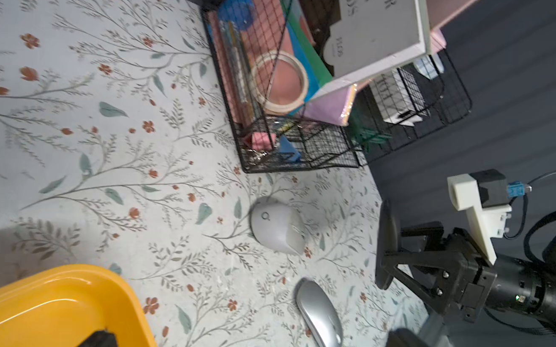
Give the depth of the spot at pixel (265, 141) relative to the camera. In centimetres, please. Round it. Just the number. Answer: 45
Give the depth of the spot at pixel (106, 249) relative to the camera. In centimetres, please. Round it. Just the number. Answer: 26
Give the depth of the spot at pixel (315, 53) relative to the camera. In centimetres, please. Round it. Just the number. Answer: 45
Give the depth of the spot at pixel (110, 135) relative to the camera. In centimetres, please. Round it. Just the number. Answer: 31
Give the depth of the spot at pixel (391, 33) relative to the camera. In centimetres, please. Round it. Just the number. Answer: 38
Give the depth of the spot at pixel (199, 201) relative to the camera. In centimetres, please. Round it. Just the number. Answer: 36
